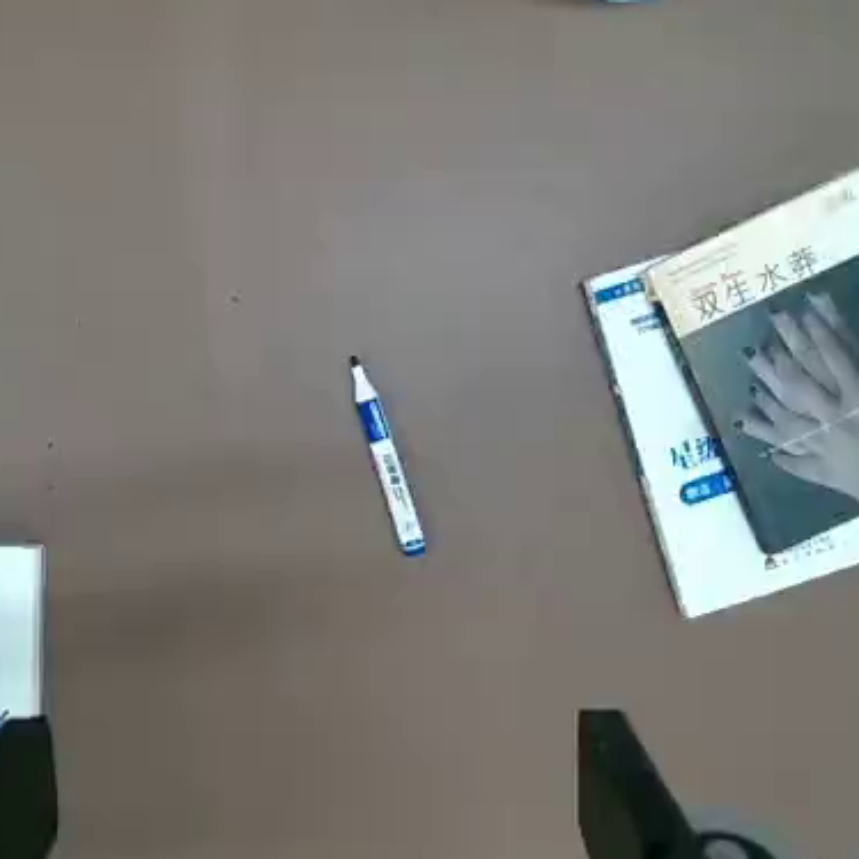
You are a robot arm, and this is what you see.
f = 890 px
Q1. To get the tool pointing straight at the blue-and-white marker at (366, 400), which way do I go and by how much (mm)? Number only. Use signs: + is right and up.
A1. (+3, +9)

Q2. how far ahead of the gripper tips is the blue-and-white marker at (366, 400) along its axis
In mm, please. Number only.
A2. 429

